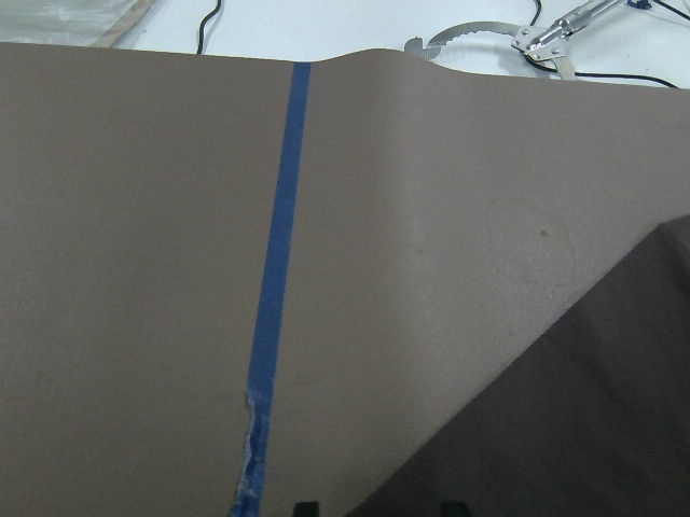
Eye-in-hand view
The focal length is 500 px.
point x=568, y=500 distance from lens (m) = 0.171
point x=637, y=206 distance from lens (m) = 0.248
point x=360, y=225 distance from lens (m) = 0.231
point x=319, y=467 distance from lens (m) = 0.172
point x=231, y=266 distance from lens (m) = 0.215
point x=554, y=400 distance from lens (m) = 0.191
